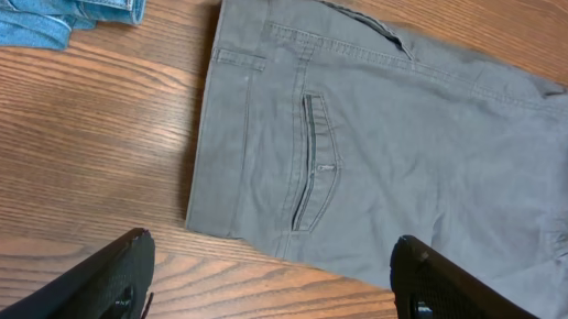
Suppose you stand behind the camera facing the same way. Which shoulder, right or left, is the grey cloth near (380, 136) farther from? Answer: Left.
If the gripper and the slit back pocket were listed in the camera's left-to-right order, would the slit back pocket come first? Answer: No.
